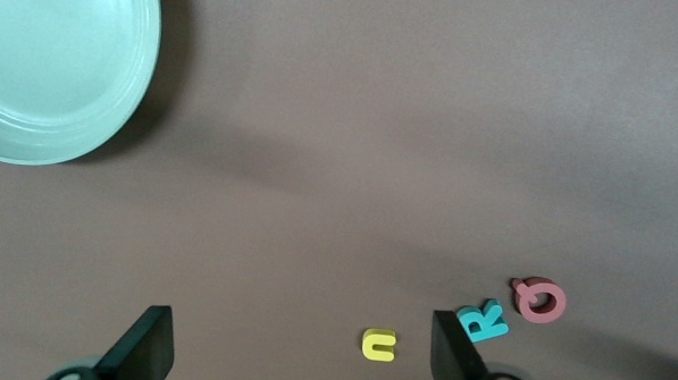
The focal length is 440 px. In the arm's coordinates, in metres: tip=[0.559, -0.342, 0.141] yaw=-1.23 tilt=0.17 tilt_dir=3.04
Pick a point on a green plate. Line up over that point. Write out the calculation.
Green plate: pixel (43, 23)
Where the gripper would land: (331, 202)
Offset right in the picture ≈ -0.186 m
Offset up in the picture ≈ 0.124 m
Picture right, in the arm's axes = (cos(yaw), sin(yaw)) = (cos(-1.23), sin(-1.23)) = (0.334, -0.942)
Picture up, in the arm's axes = (-sin(yaw), cos(yaw)) = (0.942, 0.334)
Move = offset right × picture right + offset up × picture up = -0.186 × (0.334, -0.942) + 0.124 × (0.942, 0.334) = (0.055, 0.217) m
Target = tip + move = (0.559, -0.342) + (0.055, 0.217) = (0.614, -0.125) m
Distance to move = √(0.055² + 0.217²) = 0.224 m
Lined up before the move (within 0.02 m)? 0.224 ≥ 0.02, so no
